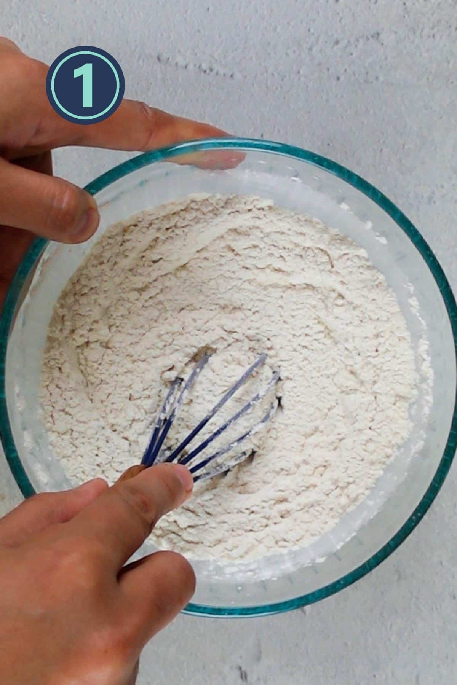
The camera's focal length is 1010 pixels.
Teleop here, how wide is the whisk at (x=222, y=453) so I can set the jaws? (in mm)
45
